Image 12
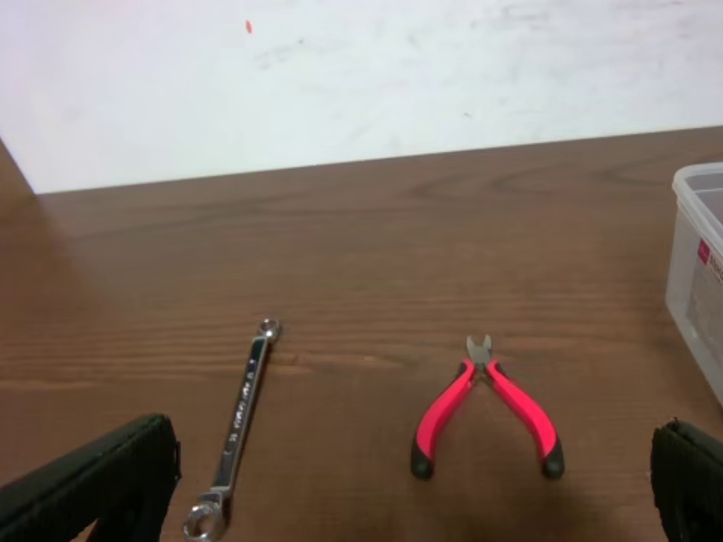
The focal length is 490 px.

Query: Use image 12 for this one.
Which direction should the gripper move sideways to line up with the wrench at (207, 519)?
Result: left
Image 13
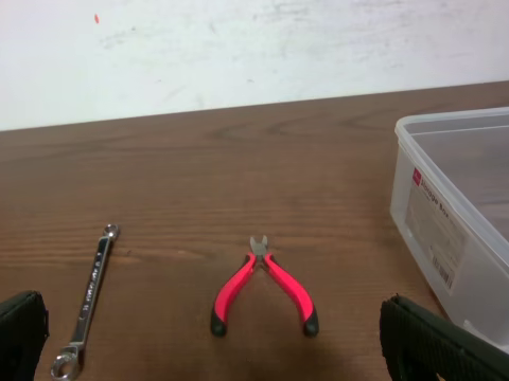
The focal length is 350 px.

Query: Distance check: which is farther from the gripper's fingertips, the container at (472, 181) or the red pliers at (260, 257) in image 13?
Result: the container
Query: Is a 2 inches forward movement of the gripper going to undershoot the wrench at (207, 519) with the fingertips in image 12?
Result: yes
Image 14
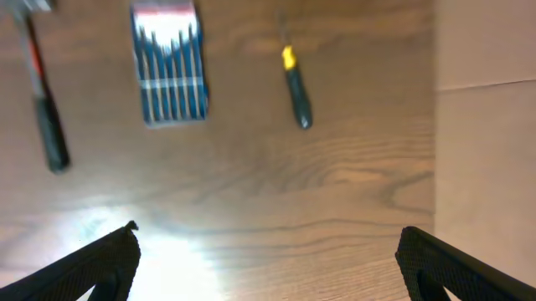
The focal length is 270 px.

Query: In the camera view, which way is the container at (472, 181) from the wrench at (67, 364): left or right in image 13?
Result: right
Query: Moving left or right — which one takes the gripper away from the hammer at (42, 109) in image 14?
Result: right
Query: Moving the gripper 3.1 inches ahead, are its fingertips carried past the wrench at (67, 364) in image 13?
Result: no
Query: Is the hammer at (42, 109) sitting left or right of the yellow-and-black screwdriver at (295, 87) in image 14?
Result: left
